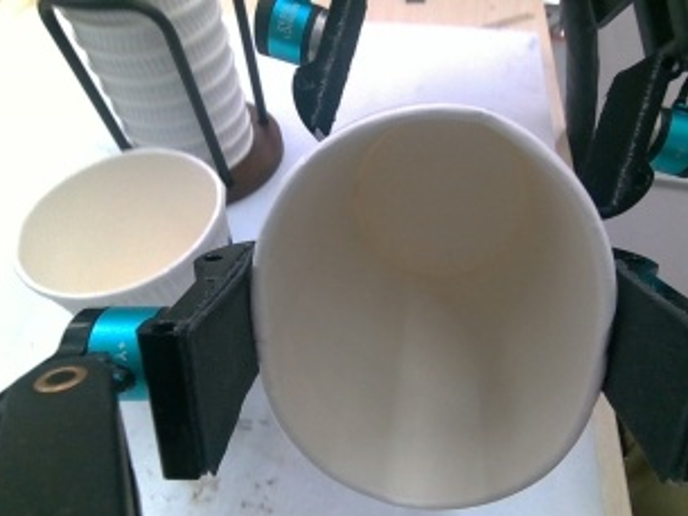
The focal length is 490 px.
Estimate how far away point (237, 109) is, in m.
0.31
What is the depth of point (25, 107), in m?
0.39
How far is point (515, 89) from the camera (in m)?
0.39
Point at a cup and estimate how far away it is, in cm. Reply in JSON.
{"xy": [434, 305], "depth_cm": 14.4}
